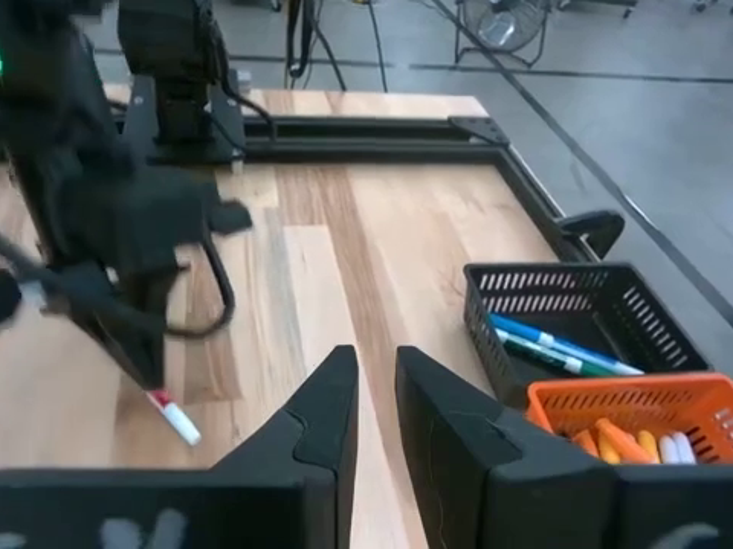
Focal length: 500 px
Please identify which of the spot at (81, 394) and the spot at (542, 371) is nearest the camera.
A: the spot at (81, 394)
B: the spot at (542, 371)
A
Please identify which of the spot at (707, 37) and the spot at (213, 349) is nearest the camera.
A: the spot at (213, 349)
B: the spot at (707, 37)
A
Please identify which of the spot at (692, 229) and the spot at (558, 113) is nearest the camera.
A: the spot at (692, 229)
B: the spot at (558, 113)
A
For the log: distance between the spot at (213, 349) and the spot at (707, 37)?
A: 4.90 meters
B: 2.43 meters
A
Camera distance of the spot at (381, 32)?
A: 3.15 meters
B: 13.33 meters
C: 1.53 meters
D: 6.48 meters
A
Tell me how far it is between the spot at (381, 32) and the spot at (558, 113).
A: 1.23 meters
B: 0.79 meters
A
